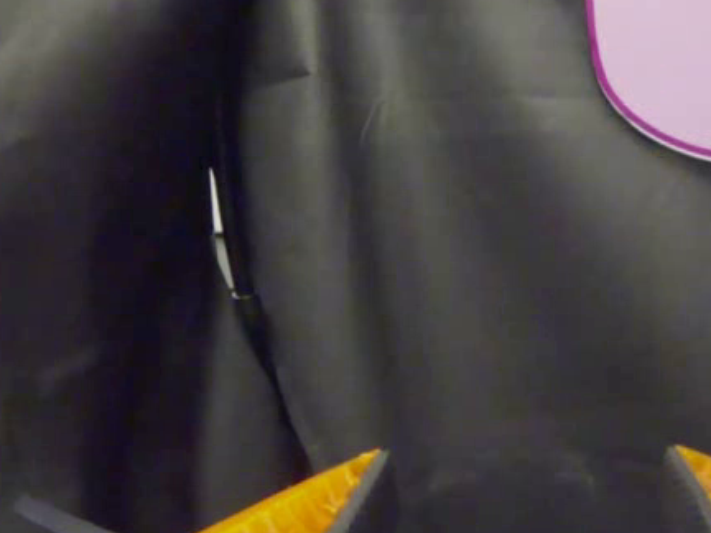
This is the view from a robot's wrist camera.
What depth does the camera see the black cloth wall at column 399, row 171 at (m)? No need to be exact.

about 0.35 metres

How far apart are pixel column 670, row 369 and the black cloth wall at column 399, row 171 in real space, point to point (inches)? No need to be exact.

about 9 inches

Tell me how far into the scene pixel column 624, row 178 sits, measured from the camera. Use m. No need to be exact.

about 0.29 metres

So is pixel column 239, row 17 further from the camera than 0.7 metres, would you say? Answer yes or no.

no

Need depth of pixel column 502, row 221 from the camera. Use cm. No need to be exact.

about 33 centimetres

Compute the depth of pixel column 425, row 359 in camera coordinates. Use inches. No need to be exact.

about 14 inches

